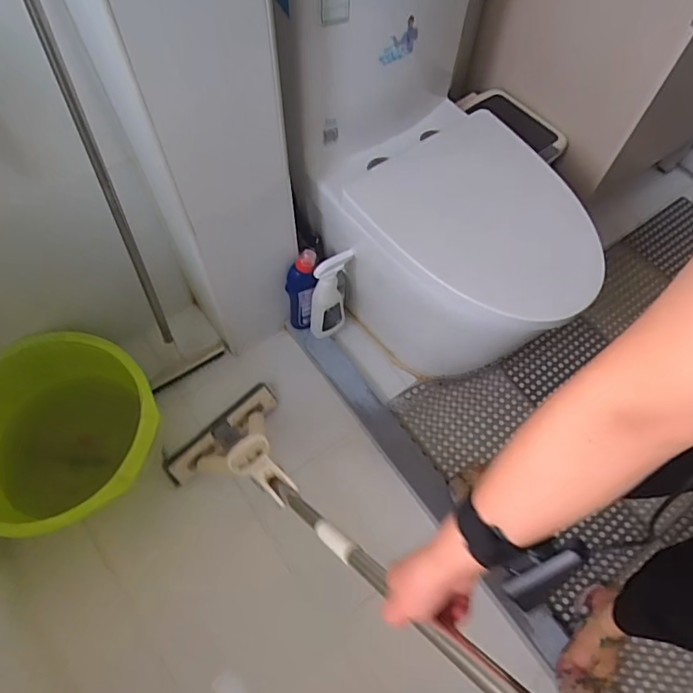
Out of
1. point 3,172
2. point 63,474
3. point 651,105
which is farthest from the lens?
point 63,474

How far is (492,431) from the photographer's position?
123.0 centimetres

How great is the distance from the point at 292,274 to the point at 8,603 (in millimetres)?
884

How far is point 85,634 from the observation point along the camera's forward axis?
3.442ft

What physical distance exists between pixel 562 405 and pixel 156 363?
109.5cm

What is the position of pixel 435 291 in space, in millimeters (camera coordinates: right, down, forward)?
(173, -108, 989)

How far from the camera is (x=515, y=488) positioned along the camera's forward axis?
36.4cm

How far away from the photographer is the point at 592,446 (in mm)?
325

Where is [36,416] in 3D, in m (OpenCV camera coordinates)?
(-0.671, 0.153, 1.099)

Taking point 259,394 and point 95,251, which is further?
point 259,394

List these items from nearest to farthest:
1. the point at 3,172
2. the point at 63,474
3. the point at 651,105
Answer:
the point at 3,172 < the point at 651,105 < the point at 63,474

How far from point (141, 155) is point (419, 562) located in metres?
0.829

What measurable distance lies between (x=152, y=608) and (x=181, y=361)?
21.67 inches

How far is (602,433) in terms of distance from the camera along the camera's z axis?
0.318 metres

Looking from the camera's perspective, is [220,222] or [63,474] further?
[63,474]

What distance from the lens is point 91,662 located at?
103.5cm

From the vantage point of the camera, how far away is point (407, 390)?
1.250m

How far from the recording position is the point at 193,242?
1074 millimetres

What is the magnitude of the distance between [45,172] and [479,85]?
108.8 centimetres

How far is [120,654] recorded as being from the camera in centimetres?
105.6

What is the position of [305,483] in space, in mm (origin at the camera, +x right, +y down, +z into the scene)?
(-94, 310, 1152)

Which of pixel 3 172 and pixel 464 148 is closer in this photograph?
pixel 3 172

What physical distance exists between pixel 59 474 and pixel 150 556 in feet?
0.912
